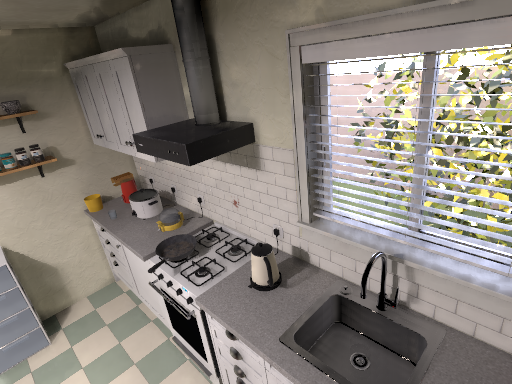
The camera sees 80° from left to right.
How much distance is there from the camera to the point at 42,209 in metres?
2.78

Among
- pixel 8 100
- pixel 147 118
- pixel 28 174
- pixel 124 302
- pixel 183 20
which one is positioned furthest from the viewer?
pixel 124 302

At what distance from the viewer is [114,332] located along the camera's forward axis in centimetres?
273.8

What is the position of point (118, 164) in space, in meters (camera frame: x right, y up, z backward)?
(-1.418, 0.284, -3.172)

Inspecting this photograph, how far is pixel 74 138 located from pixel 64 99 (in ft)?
1.14

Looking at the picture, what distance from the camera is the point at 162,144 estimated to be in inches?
64.49

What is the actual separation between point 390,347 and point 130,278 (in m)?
2.26

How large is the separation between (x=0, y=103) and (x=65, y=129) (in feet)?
1.66

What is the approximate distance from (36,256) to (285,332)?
2.58 m

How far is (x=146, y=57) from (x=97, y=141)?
128.2 centimetres

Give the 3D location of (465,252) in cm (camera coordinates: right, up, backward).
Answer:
(87.6, -25.3, -128.6)

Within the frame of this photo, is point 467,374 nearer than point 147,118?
Yes

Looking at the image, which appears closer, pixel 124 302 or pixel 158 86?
pixel 158 86

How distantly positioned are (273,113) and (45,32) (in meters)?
2.23

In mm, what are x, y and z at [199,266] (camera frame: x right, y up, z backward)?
(-354, -467, -1929)

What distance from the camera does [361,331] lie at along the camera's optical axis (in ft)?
5.10

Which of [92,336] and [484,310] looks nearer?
[484,310]

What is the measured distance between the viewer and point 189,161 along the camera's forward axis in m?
1.51

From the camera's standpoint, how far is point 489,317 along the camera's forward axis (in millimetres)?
1198

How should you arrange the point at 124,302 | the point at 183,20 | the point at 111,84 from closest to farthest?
the point at 183,20 → the point at 111,84 → the point at 124,302

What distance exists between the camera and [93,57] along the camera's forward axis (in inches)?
84.40

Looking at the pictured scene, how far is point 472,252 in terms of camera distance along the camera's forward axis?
1.17 meters

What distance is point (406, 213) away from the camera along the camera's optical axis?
1311 mm
